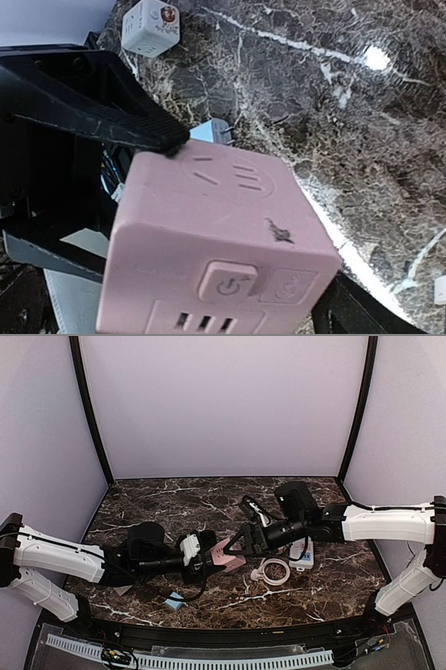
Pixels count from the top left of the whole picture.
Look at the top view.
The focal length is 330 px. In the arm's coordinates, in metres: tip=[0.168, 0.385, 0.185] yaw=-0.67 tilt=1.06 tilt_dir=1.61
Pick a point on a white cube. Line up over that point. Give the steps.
White cube: pixel (149, 27)
Going straight down, the gripper lands at: (179, 288)
Offset right in the picture ≈ -0.203 m
Offset up in the picture ≈ 0.241 m
Picture right, in the arm's axes = (cos(yaw), sin(yaw)) = (cos(-0.67), sin(-0.67)) = (0.784, -0.621)
Picture up, in the arm's axes = (-sin(yaw), cos(yaw)) = (0.621, 0.784)
Move = offset right * picture right + offset up * picture up = -0.203 * (0.784, -0.621) + 0.241 * (0.621, 0.784) = (-0.009, 0.315) m
Goal = tip + move = (0.168, 0.385) + (-0.009, 0.315) = (0.159, 0.700) m
Length of the move = sqrt((-0.009)^2 + 0.315^2) = 0.315 m
Lined up before the move (within 0.02 m)? 0.315 >= 0.02, so no
